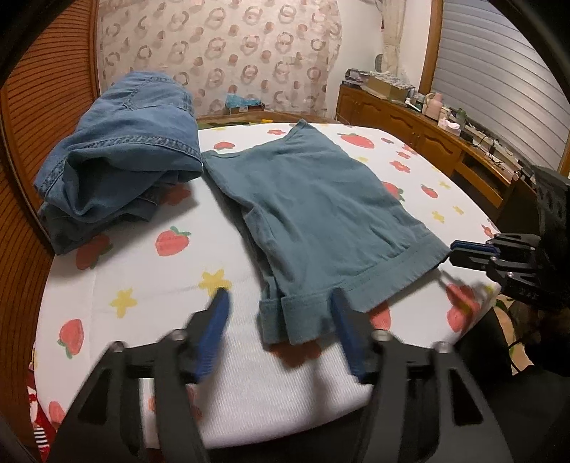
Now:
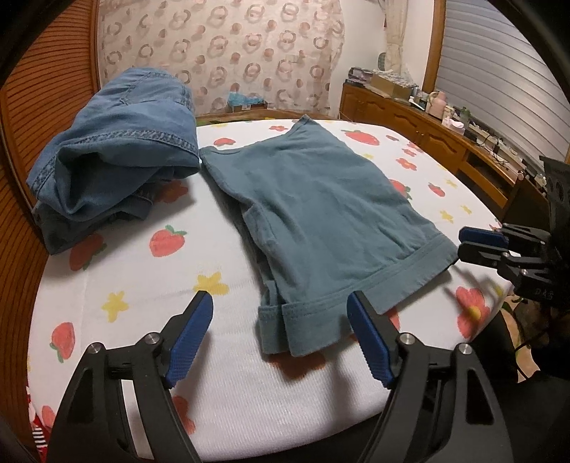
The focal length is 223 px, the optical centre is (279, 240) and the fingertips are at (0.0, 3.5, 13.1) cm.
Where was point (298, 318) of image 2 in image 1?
[296, 310]
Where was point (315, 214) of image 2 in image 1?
[311, 215]
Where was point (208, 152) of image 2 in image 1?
[209, 156]
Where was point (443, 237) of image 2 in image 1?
[432, 236]
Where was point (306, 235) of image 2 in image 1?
[303, 235]
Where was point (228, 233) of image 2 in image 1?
[230, 233]
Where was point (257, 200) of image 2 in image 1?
[257, 203]
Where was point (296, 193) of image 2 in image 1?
[293, 196]
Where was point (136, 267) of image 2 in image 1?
[142, 266]
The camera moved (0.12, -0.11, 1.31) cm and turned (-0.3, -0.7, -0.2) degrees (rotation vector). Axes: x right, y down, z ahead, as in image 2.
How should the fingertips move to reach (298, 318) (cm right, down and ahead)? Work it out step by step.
In image 1: (296, 310)
Lens distortion: small
With the camera's turn undone = (296, 310) rotated by (0.3, 0.7, 0.2) degrees = (298, 309)
Disparity in y = 309 - 318 = -9 px, too small to triangulate
Estimated depth ≈ 11.8 cm
Right of the camera ≈ 1.0 cm
Down from the camera ≈ 4.3 cm
Offset = (right, down, depth) - fingertips = (1.0, 4.3, 11.8) - (0.0, 3.5, 13.1) = (1.0, 0.8, -1.3) cm
Would closing now pinch that exact spot? yes
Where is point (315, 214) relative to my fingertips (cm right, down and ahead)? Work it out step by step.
In image 1: (311, 215)
Lens distortion: small
With the camera's turn undone = (311, 215) rotated by (0.3, 0.7, 0.2) degrees = (314, 214)
Disparity in x = 314 - 315 = -1 px, too small to triangulate
Estimated depth ≈ 19.6 cm
Right of the camera = (x - centre x) · depth / focal length = (315 - 279) · 19.6 / 223 = 3.2 cm
Down from the camera = (y - centre y) · depth / focal length = (214 - 240) · 19.6 / 223 = -2.3 cm
Offset = (right, down, depth) - fingertips = (3.2, -2.3, 19.6) - (0.0, 3.5, 13.1) = (3.2, -5.8, 6.5) cm
Would closing now pinch that exact spot? no
